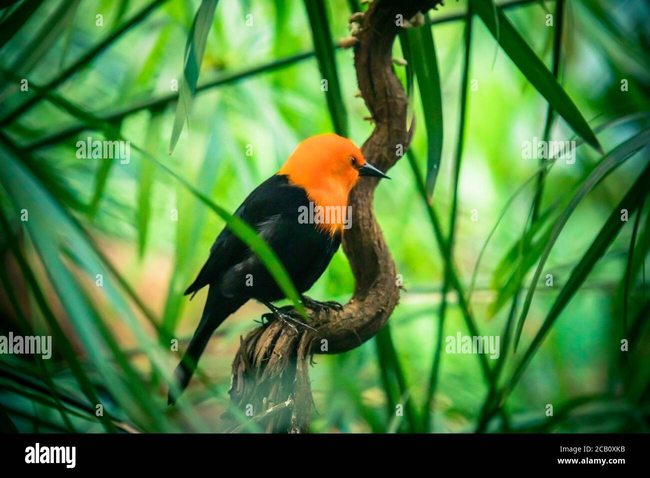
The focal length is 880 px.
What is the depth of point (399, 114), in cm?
58.1
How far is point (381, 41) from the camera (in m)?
0.570
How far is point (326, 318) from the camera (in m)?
0.574
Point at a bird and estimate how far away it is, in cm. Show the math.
Pixel: (283, 235)
Edges: (168, 402), (353, 143)
Size in pixels = sqrt((353 - 168)**2 + (402 - 143)**2) = 318 px
Physical size ~ 21.5 cm
Depth = focal length * physical size / size in pixels = 880 * 21.5 / 318 = 59.5 cm
